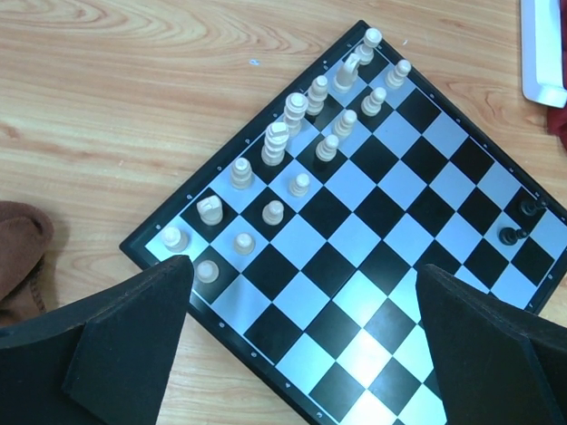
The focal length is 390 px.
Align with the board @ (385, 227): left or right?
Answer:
I'm going with right.
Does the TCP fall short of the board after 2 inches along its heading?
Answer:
yes
